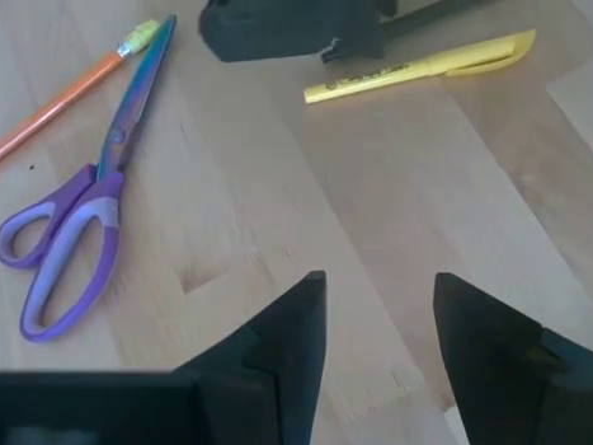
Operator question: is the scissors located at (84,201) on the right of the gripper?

No

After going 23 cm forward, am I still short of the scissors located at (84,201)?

No

